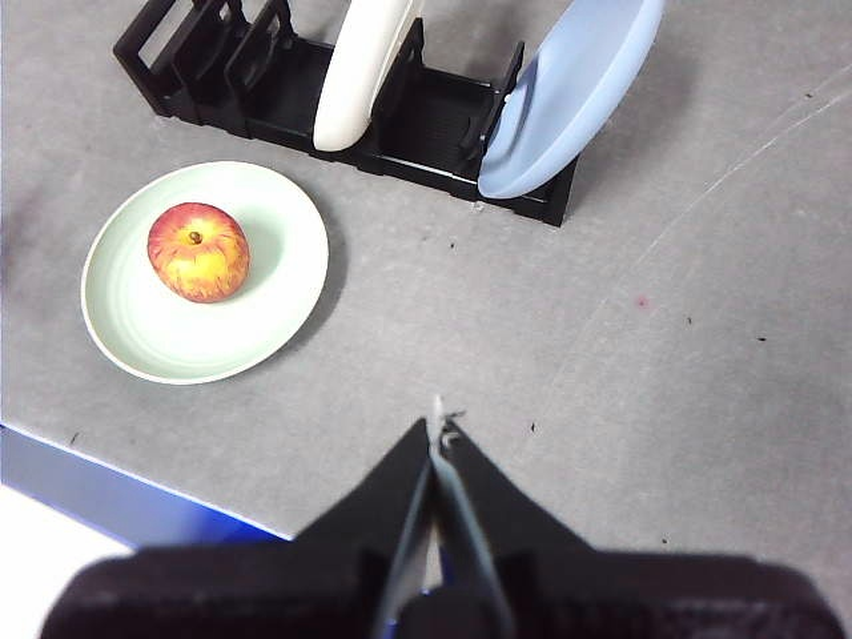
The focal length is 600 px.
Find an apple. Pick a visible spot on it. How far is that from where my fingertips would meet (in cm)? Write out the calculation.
Where the fingertips would meet: pixel (436, 433), depth: about 13.4 cm
Apple: pixel (200, 258), depth: about 43.4 cm
Forward = object depth - fingertip depth = 43.4 - 13.4 = 30.0 cm
Right of the fingertips: about -17.0 cm
Down from the fingertips: about -6.8 cm
Straight-line distance = sqrt(forward^2 + right^2 + down^2) = sqrt(30.0^2 + (-17.0)^2 + (-6.8)^2) = 35.1 cm
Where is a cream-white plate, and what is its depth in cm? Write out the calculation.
Position in the image: (164, 338)
Opposite edges: (89, 330), (318, 216)
Span in the image = sqrt((318 - 89)^2 + (330 - 216)^2) = 256 px
True span: about 19.6 cm
Depth = focal length * true span / span in the image = 600 * 19.6 / 256 = 45.9 cm
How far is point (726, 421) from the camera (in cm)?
43.3
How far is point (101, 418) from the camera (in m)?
0.461
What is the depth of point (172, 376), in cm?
45.0
